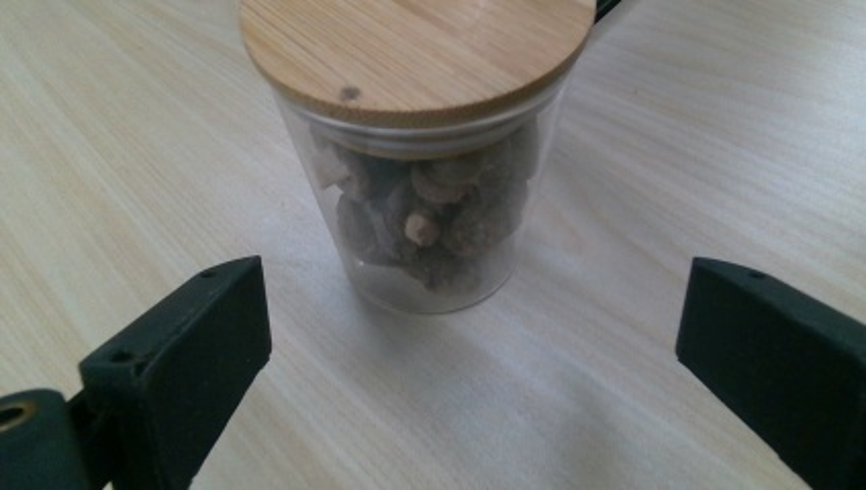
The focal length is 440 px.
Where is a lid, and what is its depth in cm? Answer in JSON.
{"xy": [387, 64], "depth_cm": 7.4}
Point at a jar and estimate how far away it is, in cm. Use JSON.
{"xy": [415, 82], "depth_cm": 7.1}
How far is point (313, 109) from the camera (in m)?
0.072
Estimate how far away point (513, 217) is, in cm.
11.4
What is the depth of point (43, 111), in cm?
19.6
